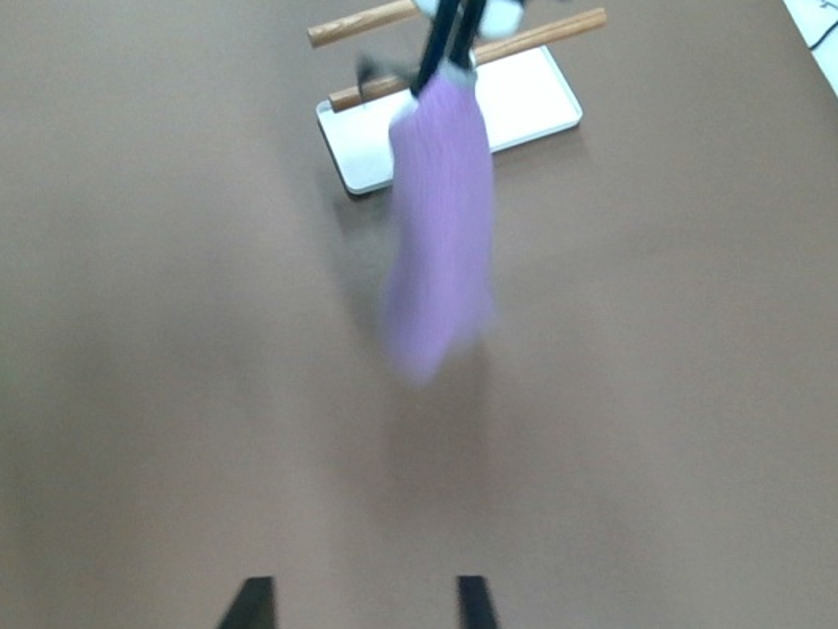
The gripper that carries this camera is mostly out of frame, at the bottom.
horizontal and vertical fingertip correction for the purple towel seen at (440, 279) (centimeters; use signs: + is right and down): (3.4, -9.5)
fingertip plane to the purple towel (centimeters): 23.5
